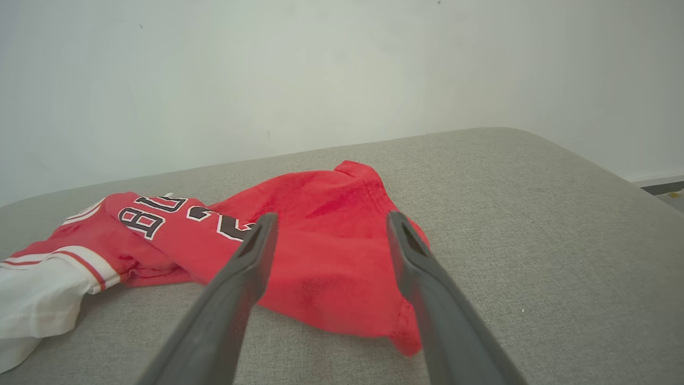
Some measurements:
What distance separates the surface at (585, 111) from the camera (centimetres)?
61.2
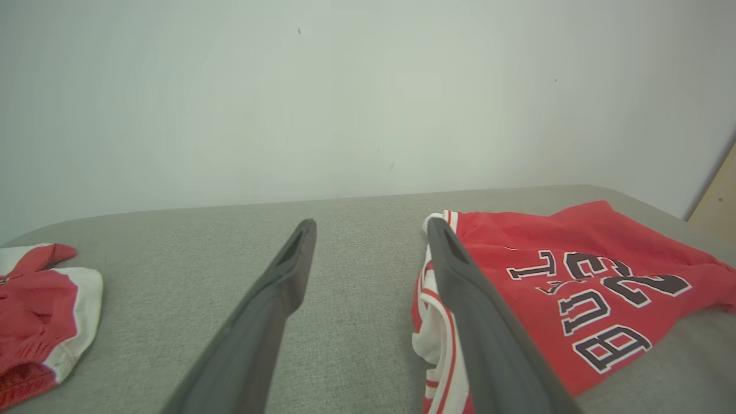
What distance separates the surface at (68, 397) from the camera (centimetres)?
16.4
